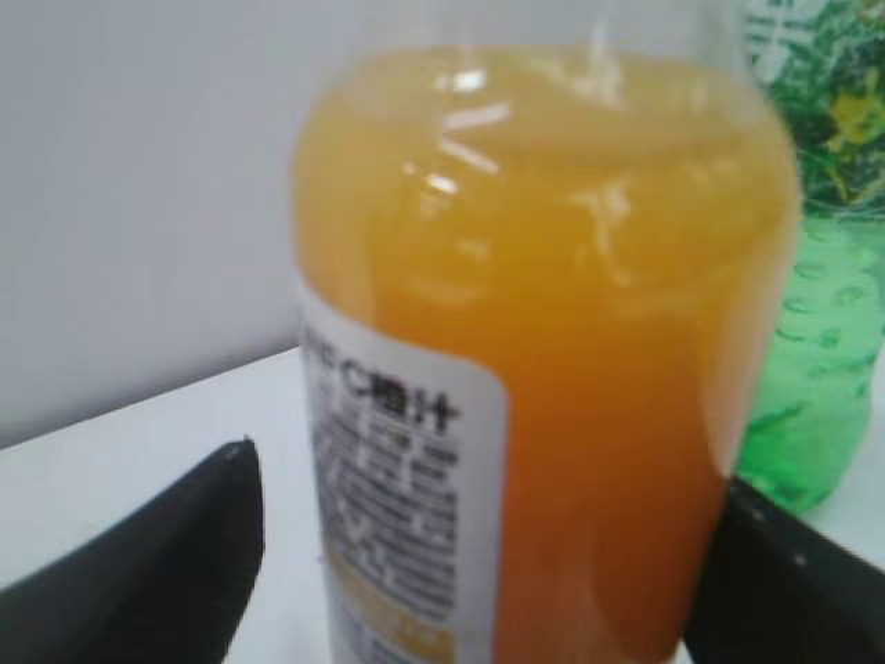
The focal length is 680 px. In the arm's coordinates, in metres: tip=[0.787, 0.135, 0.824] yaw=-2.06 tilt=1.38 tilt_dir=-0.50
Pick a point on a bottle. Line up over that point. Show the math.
Bottle: pixel (819, 49)
Going straight down, the gripper lands at: (438, 647)
Offset right in the image ≈ 0.063 m
Offset up in the image ≈ 0.058 m
Image right, in the arm's axes = (cos(yaw), sin(yaw)) = (cos(-2.06), sin(-2.06)) = (-0.470, -0.883)
Image up, in the arm's axes = (-sin(yaw), cos(yaw)) = (0.883, -0.470)
Move = offset right × image right + offset up × image up = 0.063 × (-0.470, -0.883) + 0.058 × (0.883, -0.470) = (0.022, -0.083) m
New position = tip + move = (0.787, 0.135) + (0.022, -0.083) = (0.809, 0.052) m
Length of the move = √(0.022² + (-0.083)²) = 0.086 m
Lined up to begin with (within 0.02 m)? 0.086 ≥ 0.02, so no
